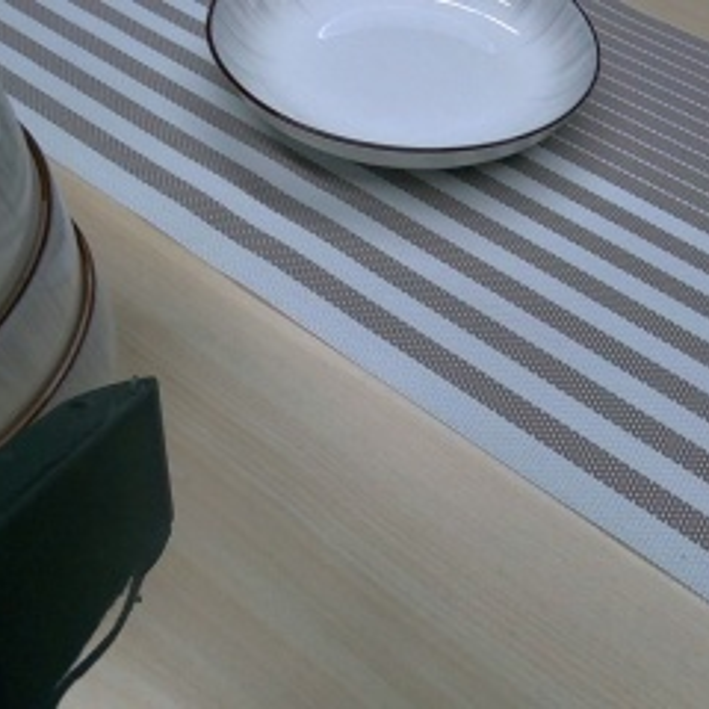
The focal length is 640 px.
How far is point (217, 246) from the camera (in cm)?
25.6
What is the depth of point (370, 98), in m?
0.307
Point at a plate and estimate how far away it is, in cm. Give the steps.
Position in the image: (415, 84)
Endpoints: (234, 84), (592, 84)
Apparent size = 592 - 234 = 358 px
Physical size: about 16.0 cm
Distance = focal length * physical size / apparent size = 640 * 16.0 / 358 = 28.6 cm
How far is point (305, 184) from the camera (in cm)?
27.9
